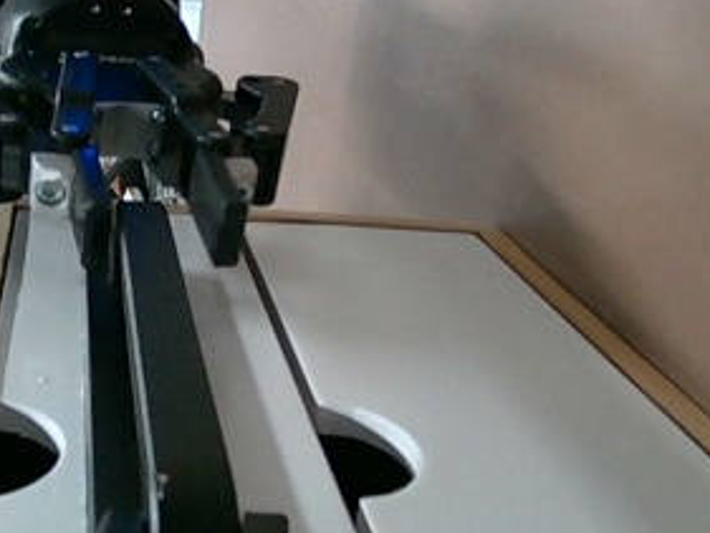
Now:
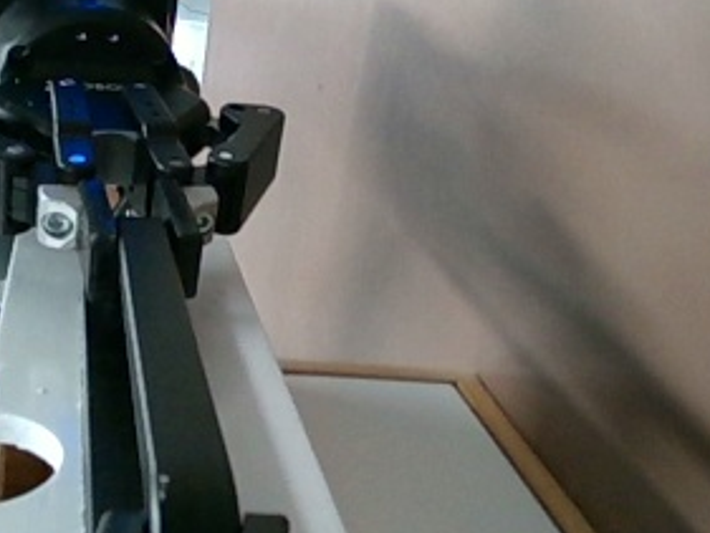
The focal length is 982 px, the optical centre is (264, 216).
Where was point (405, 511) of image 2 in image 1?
[425, 326]
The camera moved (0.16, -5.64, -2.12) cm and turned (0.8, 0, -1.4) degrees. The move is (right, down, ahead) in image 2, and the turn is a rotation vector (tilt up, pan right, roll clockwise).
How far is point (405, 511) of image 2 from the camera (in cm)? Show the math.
Match in image 1: (425, 326)
Lens distortion: small
Without the rotation = (425, 326) rotated by (-0.8, 0, 1.4) degrees = (422, 344)
Disparity in y = 344 − 511 = -167 px
Pixels from centre = 344 − 216 = 128 px
Depth = (focal length × move down − pixels from centre × move ahead) / disparity = (982 × (-5.64) − 128 × (-2.12)) / (-167) = (-5538.48 − (-271.36)) / (-167) = -5267.12 / (-167) = 31.5 cm
